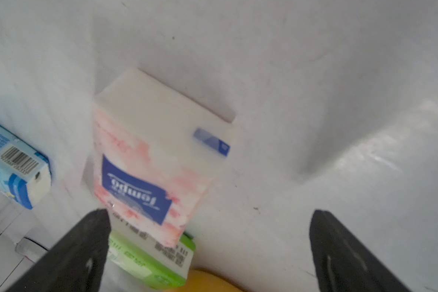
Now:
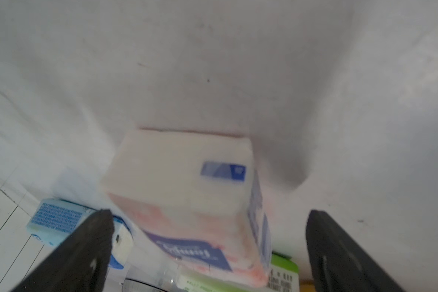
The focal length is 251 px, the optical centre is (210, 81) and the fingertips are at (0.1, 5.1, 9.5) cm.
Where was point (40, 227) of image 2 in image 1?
out of view
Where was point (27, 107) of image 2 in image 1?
[3, 9]
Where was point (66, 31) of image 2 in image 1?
out of view
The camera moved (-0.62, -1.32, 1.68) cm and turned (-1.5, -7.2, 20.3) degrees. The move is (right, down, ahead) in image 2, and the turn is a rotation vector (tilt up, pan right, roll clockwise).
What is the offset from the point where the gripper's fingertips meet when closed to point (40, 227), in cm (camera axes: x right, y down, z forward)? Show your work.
Match in image 1: out of view, so can't triangulate
Depth ≈ 20.1 cm
Right of the camera ≈ -13.7 cm
Down from the camera ≈ 10.9 cm
Offset = (right, down, depth) - fingertips = (-13.7, 10.9, 20.1) - (0.1, 5.1, 9.5) = (-13.8, 5.8, 10.6) cm
Would the fingertips close on that exact spot? no
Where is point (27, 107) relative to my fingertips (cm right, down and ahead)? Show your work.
Match in image 1: (3, 9)
Lens distortion: small, but non-square pixels can throw off triangulation
Depth ≈ 11.9 cm
Right of the camera = (x - centre x) * depth / focal length = (27 - 210) * 11.9 / 251 = -8.7 cm
Down from the camera = (y - centre y) * depth / focal length = (107 - 81) * 11.9 / 251 = 1.2 cm
Offset = (right, down, depth) - fingertips = (-8.7, 1.2, 11.9) - (0.1, 5.1, 9.5) = (-8.8, -3.9, 2.4) cm
Would the fingertips close on that exact spot? no
